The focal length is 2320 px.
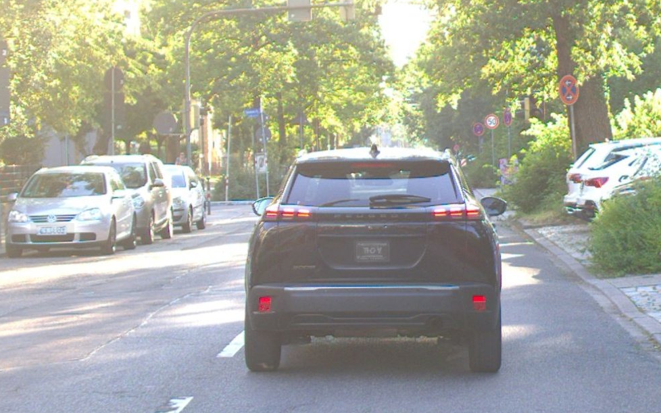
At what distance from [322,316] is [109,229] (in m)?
23.0

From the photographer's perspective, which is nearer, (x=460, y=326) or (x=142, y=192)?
(x=460, y=326)

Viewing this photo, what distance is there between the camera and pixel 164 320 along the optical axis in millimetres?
20851

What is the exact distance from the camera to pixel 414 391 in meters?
14.5

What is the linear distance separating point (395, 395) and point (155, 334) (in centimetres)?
500

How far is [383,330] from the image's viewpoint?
14.9 m

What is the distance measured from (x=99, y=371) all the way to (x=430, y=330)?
2347 millimetres

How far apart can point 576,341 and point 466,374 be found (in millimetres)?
2892

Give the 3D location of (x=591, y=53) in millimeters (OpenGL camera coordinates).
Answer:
(5288, 3091, -46875)

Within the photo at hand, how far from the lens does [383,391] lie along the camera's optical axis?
47.5ft

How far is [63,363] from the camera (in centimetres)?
1657

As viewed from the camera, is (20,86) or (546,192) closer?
(20,86)

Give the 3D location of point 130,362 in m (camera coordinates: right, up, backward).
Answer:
(-1.41, -1.09, -16.40)

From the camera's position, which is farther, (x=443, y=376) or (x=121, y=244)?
(x=121, y=244)

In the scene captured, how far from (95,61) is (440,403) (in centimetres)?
4270

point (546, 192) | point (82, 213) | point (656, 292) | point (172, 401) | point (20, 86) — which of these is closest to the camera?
point (172, 401)

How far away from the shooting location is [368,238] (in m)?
15.0

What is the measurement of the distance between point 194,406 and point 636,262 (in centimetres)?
1653

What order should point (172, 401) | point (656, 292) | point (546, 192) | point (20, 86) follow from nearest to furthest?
point (172, 401)
point (656, 292)
point (20, 86)
point (546, 192)

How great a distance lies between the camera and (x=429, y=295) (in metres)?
14.9

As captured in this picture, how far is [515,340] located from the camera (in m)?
18.4

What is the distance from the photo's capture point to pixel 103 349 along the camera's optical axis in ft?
57.9

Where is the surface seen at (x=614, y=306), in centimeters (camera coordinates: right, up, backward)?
(289, -101, -2350)
